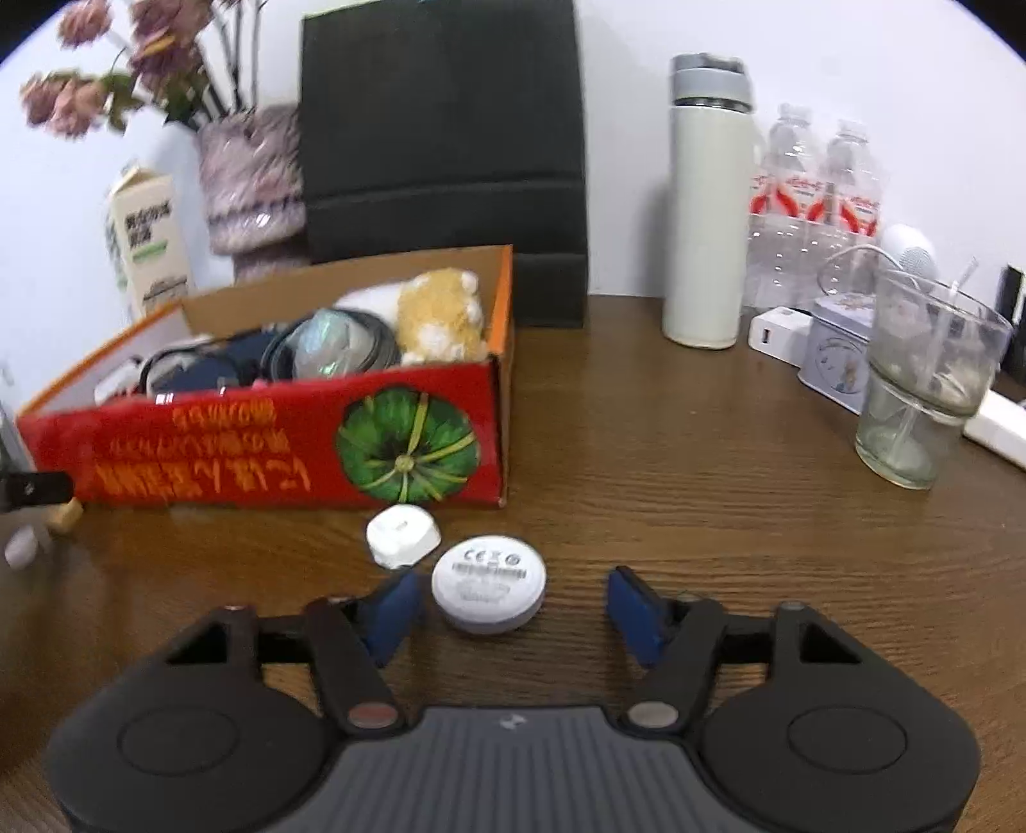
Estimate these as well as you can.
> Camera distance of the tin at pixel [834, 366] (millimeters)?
274 millimeters
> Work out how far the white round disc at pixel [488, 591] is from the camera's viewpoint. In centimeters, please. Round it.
16 centimeters
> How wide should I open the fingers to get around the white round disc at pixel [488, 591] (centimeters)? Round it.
4 centimeters
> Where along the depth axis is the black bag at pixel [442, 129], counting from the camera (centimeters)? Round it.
32 centimeters
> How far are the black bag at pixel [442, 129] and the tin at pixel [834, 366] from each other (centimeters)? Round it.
35 centimeters
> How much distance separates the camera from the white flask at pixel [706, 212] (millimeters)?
292 millimeters
